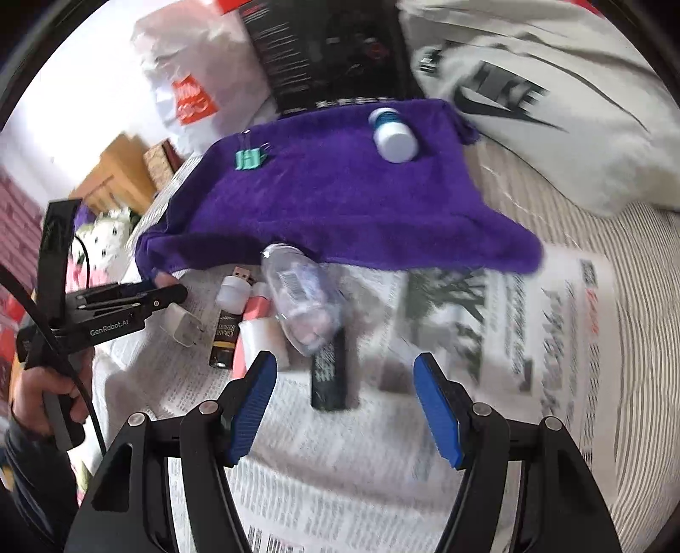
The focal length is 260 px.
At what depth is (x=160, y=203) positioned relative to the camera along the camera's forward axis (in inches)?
14.37

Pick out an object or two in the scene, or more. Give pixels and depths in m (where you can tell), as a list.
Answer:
- clear candy bottle (300, 306)
- pink-white tube (255, 315)
- white charger (181, 326): 0.181 m
- dark gold-lettered box (223, 340): 0.179 m
- black stick (330, 374): 0.147 m

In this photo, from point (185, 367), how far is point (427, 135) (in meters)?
0.335

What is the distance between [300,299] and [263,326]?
33 mm

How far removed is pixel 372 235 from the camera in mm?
166

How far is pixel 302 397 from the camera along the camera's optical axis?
0.155 metres

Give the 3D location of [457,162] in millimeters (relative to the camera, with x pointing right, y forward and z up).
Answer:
(90, 179, 102)

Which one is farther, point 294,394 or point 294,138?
point 294,138

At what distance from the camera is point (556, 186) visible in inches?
7.18

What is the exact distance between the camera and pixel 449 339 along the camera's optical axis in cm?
15.1

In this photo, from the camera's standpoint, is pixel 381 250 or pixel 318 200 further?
pixel 318 200

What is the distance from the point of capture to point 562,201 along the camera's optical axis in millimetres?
178

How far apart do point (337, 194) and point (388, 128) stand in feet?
0.278

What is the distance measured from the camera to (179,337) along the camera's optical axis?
181 millimetres

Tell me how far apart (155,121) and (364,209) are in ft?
2.627

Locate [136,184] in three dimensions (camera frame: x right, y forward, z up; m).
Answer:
(-0.726, 0.632, 0.363)

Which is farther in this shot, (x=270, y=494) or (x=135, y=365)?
(x=135, y=365)

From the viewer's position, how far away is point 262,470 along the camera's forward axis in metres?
0.121
